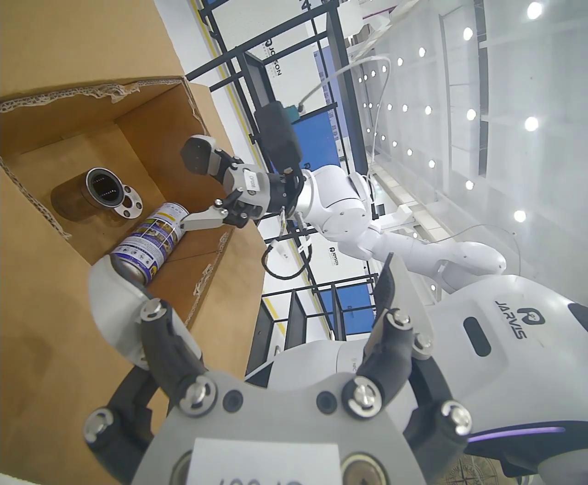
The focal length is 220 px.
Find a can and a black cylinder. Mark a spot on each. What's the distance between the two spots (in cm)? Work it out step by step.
Can: pixel (151, 239), depth ~ 32.7 cm
Black cylinder: pixel (87, 194), depth ~ 24.3 cm
Difference across the image ~ 5.8 cm
Depth difference = 32.7 - 24.3 = 8.4 cm
Total distance = sqrt(difference across the image**2 + depth difference**2) = sqrt(5.8**2 + 8.4**2) = 10.2 cm
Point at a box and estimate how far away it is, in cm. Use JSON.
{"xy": [151, 115], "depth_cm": 35.9}
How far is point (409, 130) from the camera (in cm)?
509.4
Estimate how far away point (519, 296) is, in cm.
32.5
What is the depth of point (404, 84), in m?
4.668
